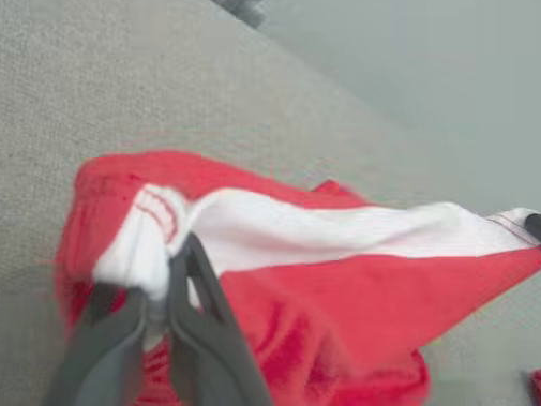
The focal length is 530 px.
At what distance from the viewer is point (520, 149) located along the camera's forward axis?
3.537 feet

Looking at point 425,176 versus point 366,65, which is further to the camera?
point 366,65

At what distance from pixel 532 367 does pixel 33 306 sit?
0.489 metres

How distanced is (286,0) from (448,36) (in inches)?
9.74

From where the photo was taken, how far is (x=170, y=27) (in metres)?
0.358

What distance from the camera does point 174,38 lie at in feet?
1.157

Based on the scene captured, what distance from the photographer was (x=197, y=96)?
0.340 meters

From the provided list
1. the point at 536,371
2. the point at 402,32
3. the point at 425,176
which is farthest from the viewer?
the point at 402,32

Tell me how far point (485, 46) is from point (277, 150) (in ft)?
1.988

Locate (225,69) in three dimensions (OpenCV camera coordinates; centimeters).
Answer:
(-3.2, -9.6, 38.1)

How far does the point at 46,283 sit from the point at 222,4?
62.5 centimetres

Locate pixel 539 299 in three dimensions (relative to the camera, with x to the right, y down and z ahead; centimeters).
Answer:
(28.2, 10.5, 64.2)

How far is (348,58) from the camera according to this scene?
2.829ft

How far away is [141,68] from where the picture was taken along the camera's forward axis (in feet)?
1.023

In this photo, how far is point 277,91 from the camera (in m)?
0.424

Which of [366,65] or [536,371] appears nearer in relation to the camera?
[536,371]

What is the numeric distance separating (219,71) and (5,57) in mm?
164

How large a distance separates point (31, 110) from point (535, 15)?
78.5 cm

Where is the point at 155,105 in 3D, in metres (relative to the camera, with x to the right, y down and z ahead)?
(-0.066, -0.058, 0.305)

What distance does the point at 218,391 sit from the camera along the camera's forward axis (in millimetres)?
71

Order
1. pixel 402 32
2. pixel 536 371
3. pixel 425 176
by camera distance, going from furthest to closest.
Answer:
pixel 402 32 > pixel 425 176 > pixel 536 371

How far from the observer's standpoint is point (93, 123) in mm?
263
